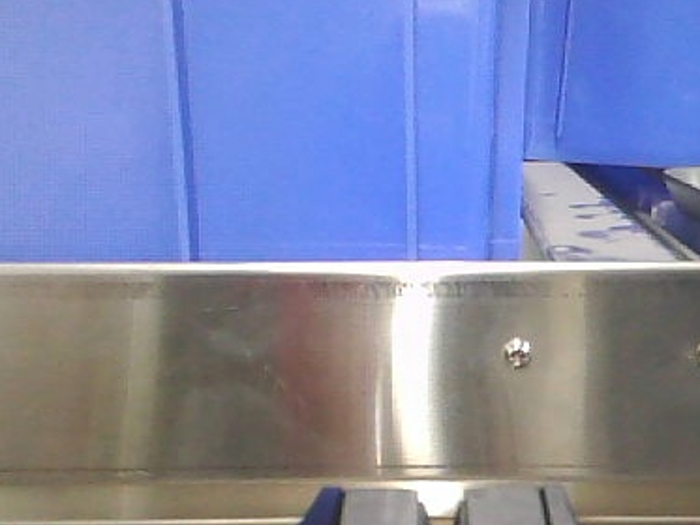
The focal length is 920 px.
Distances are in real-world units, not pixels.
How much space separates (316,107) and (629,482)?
0.485 feet

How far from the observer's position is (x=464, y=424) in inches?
10.70

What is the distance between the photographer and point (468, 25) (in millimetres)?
281

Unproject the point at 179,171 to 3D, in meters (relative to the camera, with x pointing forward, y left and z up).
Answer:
(0.295, 0.053, 0.028)

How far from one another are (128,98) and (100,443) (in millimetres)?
103

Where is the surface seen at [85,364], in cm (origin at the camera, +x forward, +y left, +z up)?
(27.5, 7.5, -2.9)

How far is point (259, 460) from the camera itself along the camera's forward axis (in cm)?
27.7

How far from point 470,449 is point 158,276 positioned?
10.2cm

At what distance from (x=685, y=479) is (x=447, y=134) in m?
0.128

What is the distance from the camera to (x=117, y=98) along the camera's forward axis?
289mm

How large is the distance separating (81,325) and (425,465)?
0.106 metres

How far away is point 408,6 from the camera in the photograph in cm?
28.1

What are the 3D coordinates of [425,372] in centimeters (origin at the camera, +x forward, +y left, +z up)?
(27.0, -2.2, -3.2)

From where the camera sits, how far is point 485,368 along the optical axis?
0.269 metres

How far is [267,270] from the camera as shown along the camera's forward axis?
26.5 centimetres

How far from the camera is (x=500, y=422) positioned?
10.68 inches

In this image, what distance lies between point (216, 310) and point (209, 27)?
0.277 ft

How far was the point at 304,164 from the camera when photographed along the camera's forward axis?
29.5 cm
